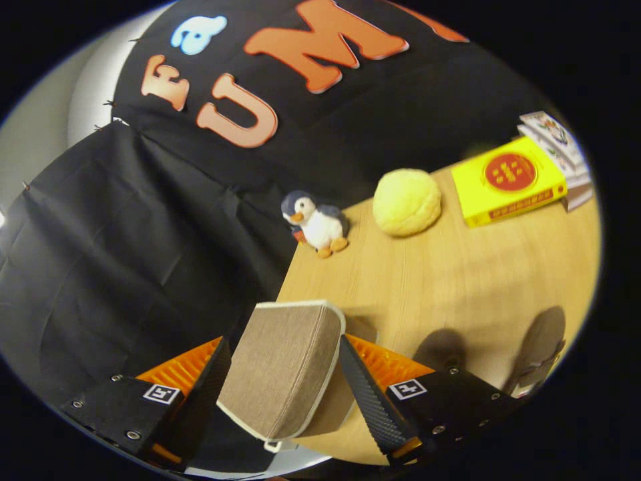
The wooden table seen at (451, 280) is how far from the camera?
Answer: roughly 14.2 in
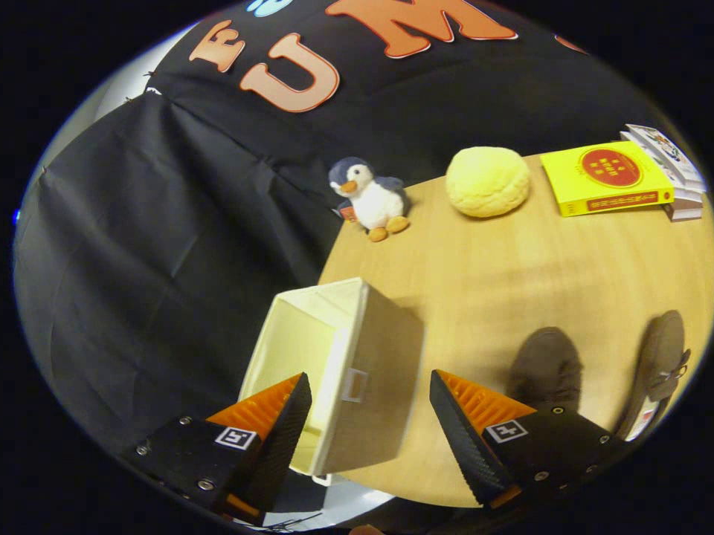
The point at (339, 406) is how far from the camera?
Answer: roughly 7.7 in
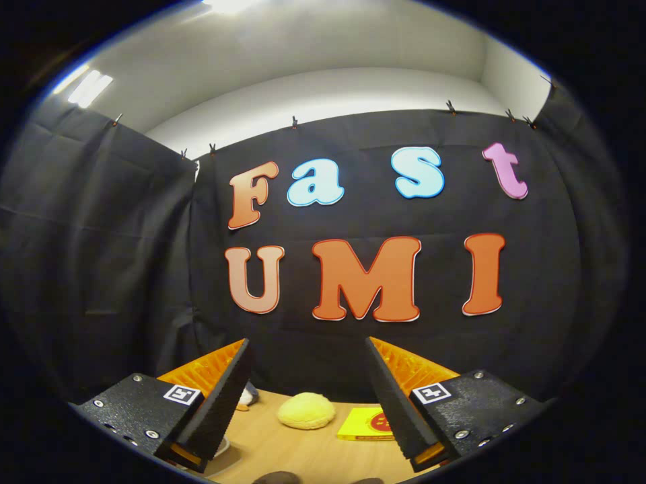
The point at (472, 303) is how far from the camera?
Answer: roughly 24.0 in
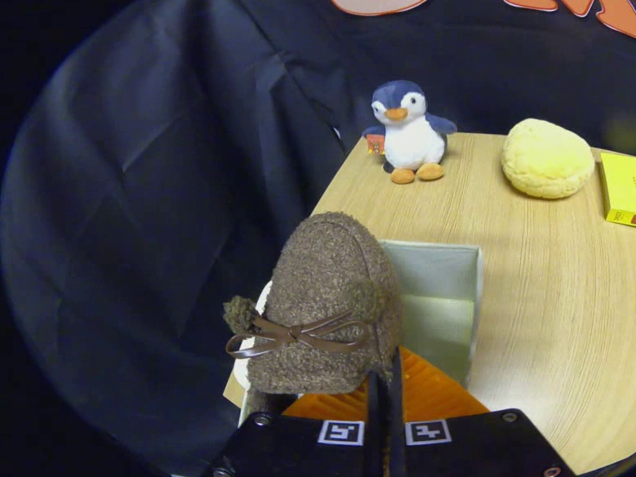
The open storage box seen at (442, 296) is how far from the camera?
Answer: roughly 12.3 in
